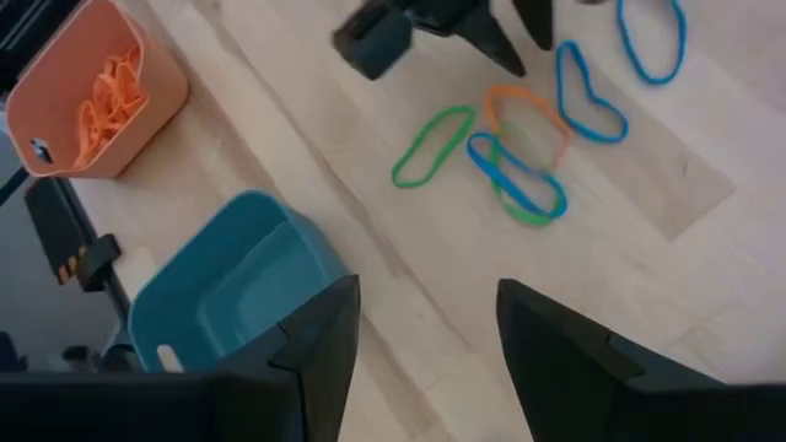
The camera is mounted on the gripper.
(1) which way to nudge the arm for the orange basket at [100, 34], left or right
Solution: Left.
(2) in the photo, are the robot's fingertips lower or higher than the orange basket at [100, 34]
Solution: Lower.
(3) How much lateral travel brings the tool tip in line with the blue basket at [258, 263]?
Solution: Left: 0.122 m.
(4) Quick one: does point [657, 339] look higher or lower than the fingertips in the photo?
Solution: Lower.
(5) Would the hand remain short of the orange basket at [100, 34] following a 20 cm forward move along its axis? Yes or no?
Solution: Yes.
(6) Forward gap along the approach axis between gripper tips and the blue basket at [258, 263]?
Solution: 0.198 m.
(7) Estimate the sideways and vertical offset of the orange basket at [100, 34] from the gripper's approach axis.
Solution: Left: 0.282 m, up: 0.091 m.
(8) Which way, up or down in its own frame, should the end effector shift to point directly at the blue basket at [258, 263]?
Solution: Down.
